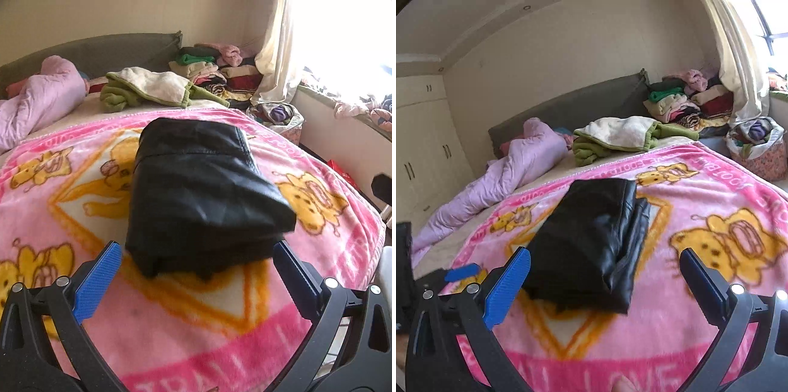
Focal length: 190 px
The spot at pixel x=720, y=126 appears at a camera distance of 1297 millimetres.
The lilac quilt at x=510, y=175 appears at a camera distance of 1049 millimetres.
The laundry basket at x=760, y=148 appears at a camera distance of 894 millimetres.
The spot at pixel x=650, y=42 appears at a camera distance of 1670 millimetres.
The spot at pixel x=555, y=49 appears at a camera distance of 1828 millimetres.
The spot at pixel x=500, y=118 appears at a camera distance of 2265 millimetres.
